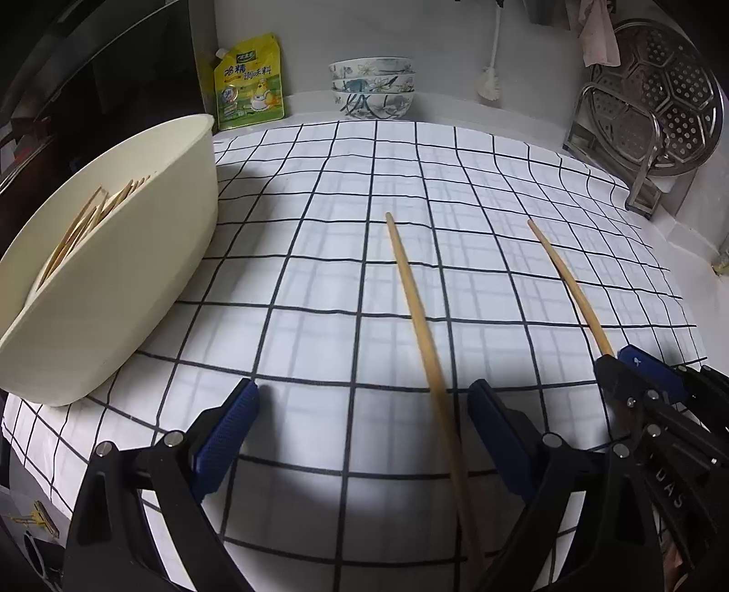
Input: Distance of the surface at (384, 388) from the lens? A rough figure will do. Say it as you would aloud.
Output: Five inches.
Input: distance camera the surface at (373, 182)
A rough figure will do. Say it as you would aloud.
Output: Nine inches.
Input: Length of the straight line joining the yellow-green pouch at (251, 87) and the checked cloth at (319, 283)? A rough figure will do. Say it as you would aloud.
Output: Seventeen inches.
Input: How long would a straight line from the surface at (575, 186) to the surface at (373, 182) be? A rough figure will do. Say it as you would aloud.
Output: Ten inches.
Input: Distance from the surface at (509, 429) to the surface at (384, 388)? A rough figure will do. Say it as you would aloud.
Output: Two inches.
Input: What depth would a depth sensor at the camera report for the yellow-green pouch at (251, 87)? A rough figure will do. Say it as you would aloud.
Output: Thirteen inches.
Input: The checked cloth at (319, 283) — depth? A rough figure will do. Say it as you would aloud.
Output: Six inches.
